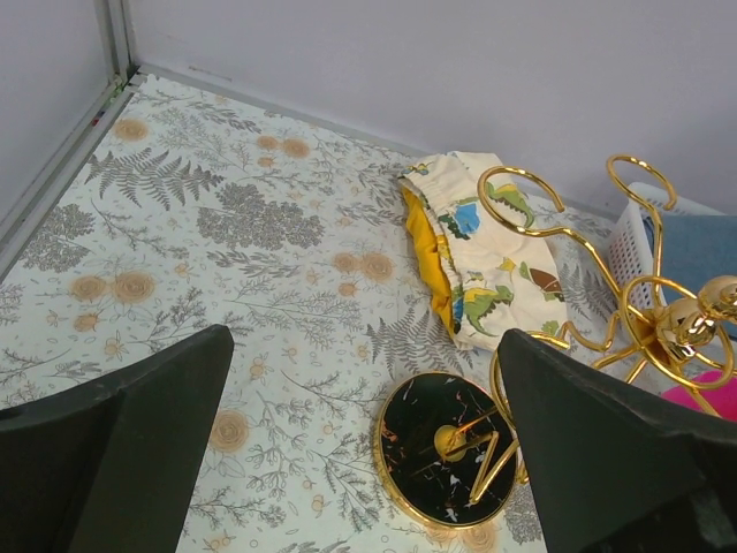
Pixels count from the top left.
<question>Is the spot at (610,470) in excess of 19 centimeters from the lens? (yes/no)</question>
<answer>No.</answer>
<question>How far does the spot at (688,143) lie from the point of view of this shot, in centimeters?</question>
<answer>Approx. 68.3 centimeters.</answer>
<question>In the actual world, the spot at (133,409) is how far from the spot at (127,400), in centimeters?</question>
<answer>Approx. 0.3 centimeters.</answer>
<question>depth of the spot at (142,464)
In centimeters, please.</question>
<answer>Approx. 9.5 centimeters.</answer>
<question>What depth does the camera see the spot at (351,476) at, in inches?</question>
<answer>Approx. 16.7 inches.</answer>
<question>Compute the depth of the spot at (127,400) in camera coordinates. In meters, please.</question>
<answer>Approx. 0.089 meters.</answer>
